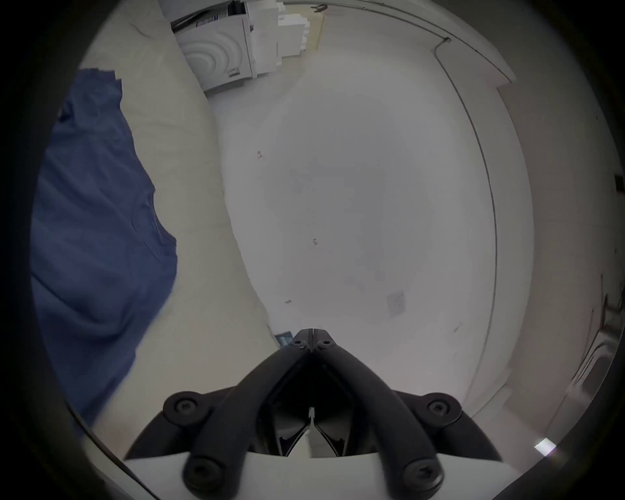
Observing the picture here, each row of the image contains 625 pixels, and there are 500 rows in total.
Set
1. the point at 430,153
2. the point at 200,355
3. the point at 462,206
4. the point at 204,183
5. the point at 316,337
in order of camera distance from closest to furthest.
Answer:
the point at 316,337
the point at 200,355
the point at 204,183
the point at 430,153
the point at 462,206

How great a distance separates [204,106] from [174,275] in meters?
1.03

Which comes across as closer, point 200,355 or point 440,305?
point 200,355

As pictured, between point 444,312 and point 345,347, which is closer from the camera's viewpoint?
point 345,347

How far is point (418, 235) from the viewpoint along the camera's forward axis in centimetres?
130.5

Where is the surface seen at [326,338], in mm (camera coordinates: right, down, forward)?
(7, 48, 93)

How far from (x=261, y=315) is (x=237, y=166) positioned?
36.93 inches

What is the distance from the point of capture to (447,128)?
4.043ft

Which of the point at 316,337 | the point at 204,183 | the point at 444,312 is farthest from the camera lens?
the point at 444,312

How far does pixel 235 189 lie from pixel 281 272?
61.0 centimetres

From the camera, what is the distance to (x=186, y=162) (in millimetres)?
512

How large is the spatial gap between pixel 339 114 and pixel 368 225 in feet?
2.77

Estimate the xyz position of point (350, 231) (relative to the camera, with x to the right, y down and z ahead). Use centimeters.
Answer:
(25.0, -12.7, 121.7)

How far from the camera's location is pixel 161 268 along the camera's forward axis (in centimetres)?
30.4

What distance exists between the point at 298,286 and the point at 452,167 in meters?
1.73

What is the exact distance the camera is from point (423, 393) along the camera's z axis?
1.66 metres

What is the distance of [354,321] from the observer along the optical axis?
4.311 ft

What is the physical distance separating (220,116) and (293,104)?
52.2cm

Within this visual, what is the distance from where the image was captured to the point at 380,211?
4.039ft

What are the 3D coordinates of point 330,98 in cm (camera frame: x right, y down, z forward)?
(13.0, -113.3, 106.3)

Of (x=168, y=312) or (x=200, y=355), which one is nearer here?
(x=168, y=312)

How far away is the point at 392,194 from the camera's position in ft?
4.03

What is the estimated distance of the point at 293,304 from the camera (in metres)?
1.22
